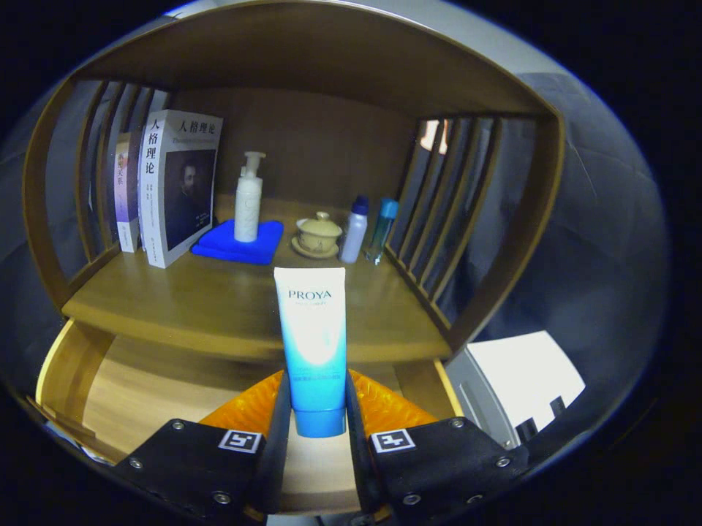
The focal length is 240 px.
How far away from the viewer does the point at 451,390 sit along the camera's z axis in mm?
239

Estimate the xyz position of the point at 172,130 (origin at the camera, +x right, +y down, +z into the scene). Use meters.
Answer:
(-0.214, -0.201, 0.193)

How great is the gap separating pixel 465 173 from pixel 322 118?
0.287 m

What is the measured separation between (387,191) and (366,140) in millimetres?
134

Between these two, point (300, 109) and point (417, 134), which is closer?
point (300, 109)

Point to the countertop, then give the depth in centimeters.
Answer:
(193, 307), 23.4 centimeters

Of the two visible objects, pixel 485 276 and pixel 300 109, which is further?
pixel 300 109

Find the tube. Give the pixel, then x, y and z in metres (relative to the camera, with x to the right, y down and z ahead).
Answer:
[311, 342], at (-0.020, 0.049, 0.120)

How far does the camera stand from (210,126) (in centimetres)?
27.2

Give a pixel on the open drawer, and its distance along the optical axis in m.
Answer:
(135,386), 0.180 m

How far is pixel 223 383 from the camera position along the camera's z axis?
0.251m

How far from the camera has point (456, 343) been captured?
272mm

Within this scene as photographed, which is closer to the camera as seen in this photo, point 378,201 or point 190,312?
point 190,312

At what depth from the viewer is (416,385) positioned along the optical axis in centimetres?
29.1

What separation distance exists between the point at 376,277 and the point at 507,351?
17.47 inches

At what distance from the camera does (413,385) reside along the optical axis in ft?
0.976

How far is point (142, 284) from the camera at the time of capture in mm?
232

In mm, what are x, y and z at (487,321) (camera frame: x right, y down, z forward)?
(164, 75, 243)

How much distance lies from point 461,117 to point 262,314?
0.456m

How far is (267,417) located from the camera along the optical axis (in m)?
0.077
